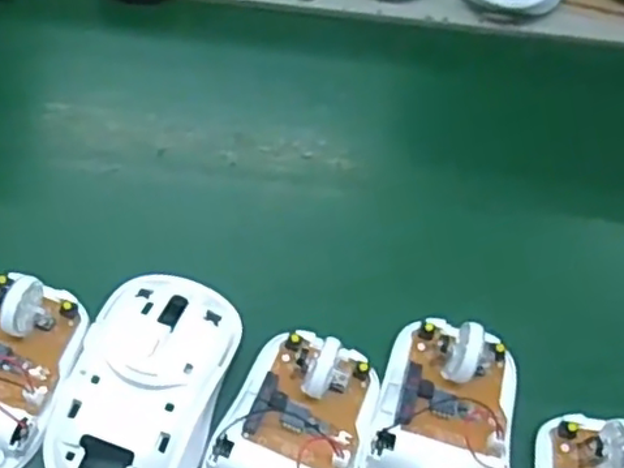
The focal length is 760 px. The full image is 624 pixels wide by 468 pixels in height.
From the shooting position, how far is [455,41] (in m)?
0.462

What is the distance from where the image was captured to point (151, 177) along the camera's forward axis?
0.366 m

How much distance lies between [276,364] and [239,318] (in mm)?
25

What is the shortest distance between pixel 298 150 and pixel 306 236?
0.050m

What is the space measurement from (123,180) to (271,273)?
8.6 cm

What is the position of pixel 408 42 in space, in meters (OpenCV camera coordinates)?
(0.052, -0.105, 0.452)

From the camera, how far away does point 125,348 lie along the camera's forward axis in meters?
0.285

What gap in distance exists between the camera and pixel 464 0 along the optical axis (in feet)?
1.507

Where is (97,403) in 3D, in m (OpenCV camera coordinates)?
(-0.082, 0.064, 0.274)

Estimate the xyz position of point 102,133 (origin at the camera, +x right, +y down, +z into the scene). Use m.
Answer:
(-0.105, -0.049, 0.376)

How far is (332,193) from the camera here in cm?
37.9

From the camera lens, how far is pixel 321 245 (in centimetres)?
36.3

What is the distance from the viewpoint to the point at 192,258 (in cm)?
34.4

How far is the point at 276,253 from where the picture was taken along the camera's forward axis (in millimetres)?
355

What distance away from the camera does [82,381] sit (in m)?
0.277

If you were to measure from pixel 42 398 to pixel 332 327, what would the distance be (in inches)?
5.09

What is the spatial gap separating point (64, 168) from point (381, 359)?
0.176 meters
